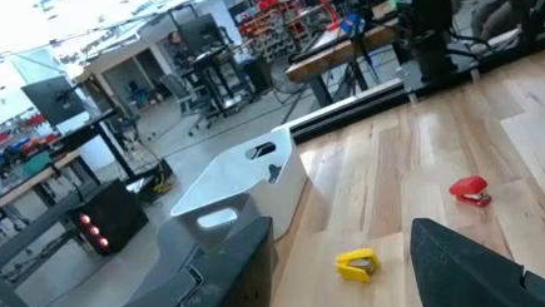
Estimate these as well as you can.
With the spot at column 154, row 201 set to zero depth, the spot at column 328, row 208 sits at -363.5 cm.
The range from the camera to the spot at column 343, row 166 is 61.7 cm.
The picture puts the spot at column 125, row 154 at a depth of 480.1 cm.
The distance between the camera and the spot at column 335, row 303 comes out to 36.0 cm.
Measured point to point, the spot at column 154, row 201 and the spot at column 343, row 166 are 379.1 cm apart.
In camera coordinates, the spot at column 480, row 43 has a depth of 68.6 cm.
